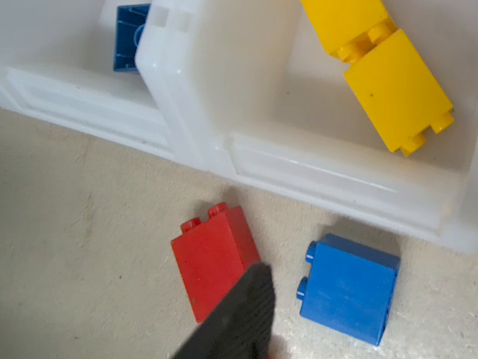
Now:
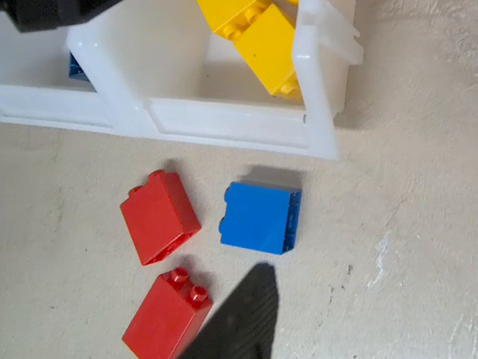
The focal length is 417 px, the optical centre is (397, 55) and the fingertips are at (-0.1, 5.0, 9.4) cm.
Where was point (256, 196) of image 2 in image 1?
[350, 265]
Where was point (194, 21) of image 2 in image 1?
[281, 18]
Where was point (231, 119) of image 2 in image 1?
[340, 180]
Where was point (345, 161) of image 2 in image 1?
out of view
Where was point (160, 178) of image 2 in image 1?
[224, 215]
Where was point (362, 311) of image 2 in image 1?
out of view
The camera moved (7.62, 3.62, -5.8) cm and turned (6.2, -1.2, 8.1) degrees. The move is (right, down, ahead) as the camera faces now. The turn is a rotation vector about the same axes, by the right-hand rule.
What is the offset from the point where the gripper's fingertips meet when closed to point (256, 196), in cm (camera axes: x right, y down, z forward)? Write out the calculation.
In image 1: (350, 265)
Lens distortion: small
Corrected for the turn = (350, 265) rotated by (-6.2, 1.2, -8.1) degrees = (391, 329)
Parallax in x = 391 - 256 = 135 px
Pixels from centre = 391 - 397 = -6 px
Depth = (focal length * move right - pixels from centre * move ahead) / parallax = (417 * 7.62 - (-6) * (-5.8)) / 135 = (3177.54 - 34.8) / 135 = 3142.74 / 135 = 23.3 cm
Right of the camera ≈ -7.9 cm
Down from the camera ≈ 7.3 cm
Offset = (right, down, depth) - fingertips = (-7.9, 7.3, 23.3) - (-0.1, 5.0, 9.4) = (-7.8, 2.3, 13.9) cm
Between the fingers? no
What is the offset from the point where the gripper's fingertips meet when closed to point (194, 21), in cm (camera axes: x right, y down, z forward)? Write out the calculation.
In image 1: (281, 18)
Lens distortion: small
Corrected for the turn = (281, 18) rotated by (-6.2, 1.2, -8.1) degrees = (290, 79)
Parallax in x = 290 - 194 = 96 px
Pixels from centre = 290 - 397 = -107 px
Depth = (focal length * move right - pixels from centre * move ahead) / parallax = (417 * 7.62 - (-107) * (-5.8)) / 96 = (3177.54 - 620.6) / 96 = 2556.94 / 96 = 26.6 cm
Right of the camera ≈ -13.0 cm
Down from the camera ≈ -2.0 cm
Offset = (right, down, depth) - fingertips = (-13.0, -2.0, 26.6) - (-0.1, 5.0, 9.4) = (-12.9, -7.0, 17.2) cm
Between the fingers? no
